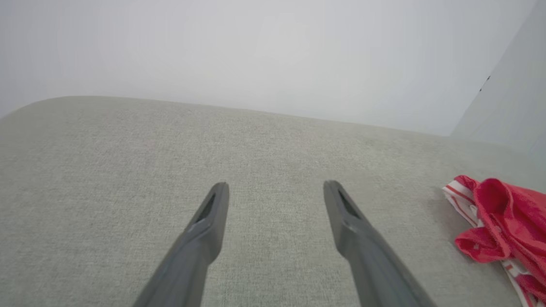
Seen from the camera, the spot at pixel column 304, row 281 lies at a depth of 19.1 centimeters.
In camera coordinates, the spot at pixel column 67, row 292 has a depth of 16.0 centimeters.
The direct distance between the garment @ column 526, row 241 and the spot at pixel column 67, row 292 works out to 38.3 centimeters.
The distance from the camera to the garment @ column 526, row 241 is 21.0 centimeters.
Depth-wise, of the spot at pixel column 53, row 256 and the spot at pixel column 382, row 119, the nearer is the spot at pixel column 53, row 256.
